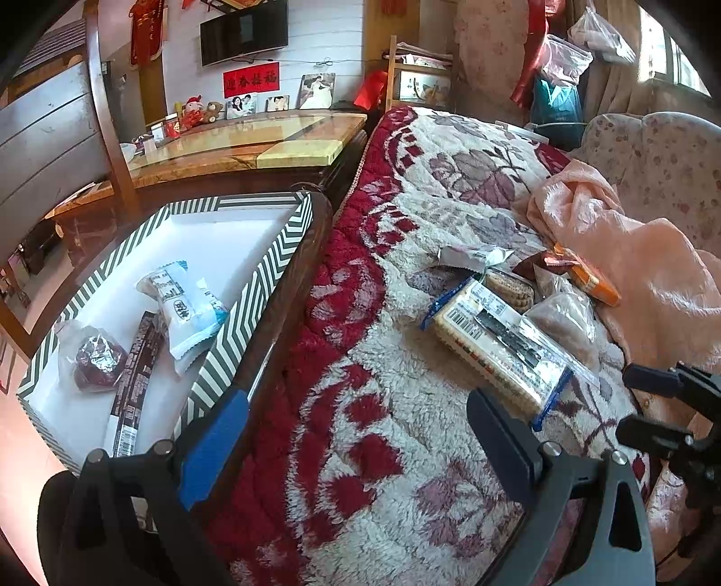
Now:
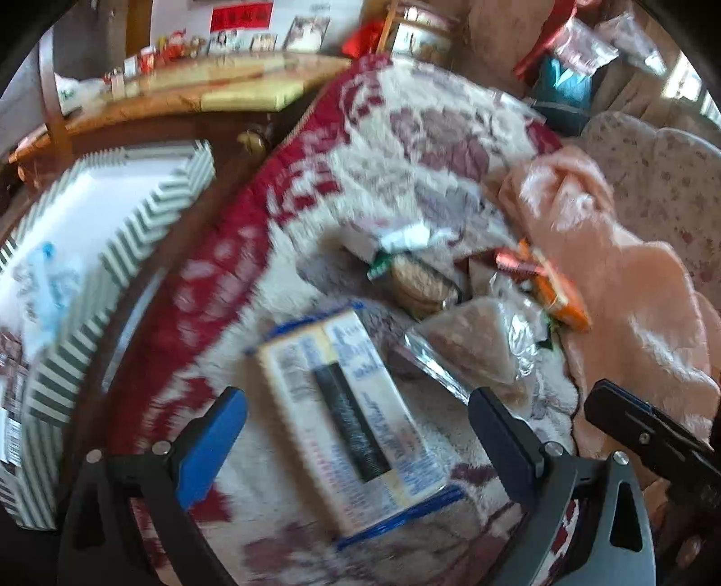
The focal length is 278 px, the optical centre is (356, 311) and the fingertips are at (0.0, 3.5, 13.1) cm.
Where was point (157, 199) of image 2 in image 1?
[286, 234]
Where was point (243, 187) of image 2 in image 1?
[332, 230]
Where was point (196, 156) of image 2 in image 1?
[303, 202]
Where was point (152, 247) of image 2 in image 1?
[283, 273]
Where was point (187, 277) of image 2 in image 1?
[319, 297]
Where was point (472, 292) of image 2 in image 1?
[541, 290]
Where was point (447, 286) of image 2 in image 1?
[526, 285]
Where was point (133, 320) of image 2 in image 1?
[278, 330]
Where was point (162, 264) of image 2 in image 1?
[297, 287]
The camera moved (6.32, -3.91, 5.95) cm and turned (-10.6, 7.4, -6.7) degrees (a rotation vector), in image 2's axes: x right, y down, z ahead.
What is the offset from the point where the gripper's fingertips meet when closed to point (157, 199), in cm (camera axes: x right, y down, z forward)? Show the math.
Match in image 1: (286, 234)
Lens distortion: too large to triangulate
Estimated depth ≈ 14.8 cm
Right of the camera ≈ -14.2 cm
Down from the camera ≈ -7.9 cm
Offset = (right, down, depth) − fingertips = (-14.2, -7.9, 14.8) − (0.0, 3.5, 13.1) = (-14.2, -11.4, 1.7) cm
Would closing now pinch that exact spot? no
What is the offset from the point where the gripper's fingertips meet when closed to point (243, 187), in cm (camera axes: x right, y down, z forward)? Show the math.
Match in image 1: (332, 230)
Lens distortion: too large to triangulate
Estimated depth ≈ 25.5 cm
Right of the camera ≈ -12.0 cm
Down from the camera ≈ -13.1 cm
Offset = (right, down, depth) − fingertips = (-12.0, -13.1, 25.5) − (0.0, 3.5, 13.1) = (-12.0, -16.6, 12.4) cm
Would closing now pinch that exact spot? no
